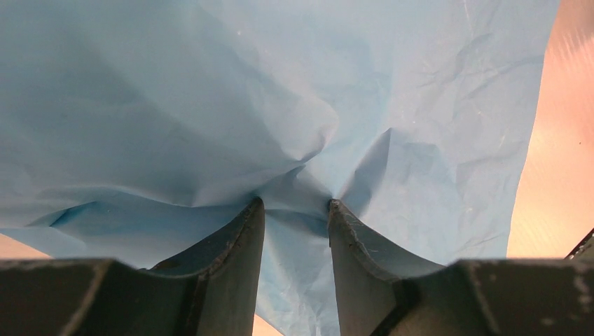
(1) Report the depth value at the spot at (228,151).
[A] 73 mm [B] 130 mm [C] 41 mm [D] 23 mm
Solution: B
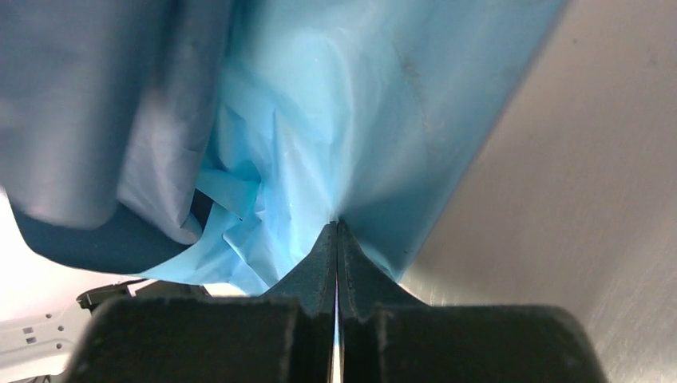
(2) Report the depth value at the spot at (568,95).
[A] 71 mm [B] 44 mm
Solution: A
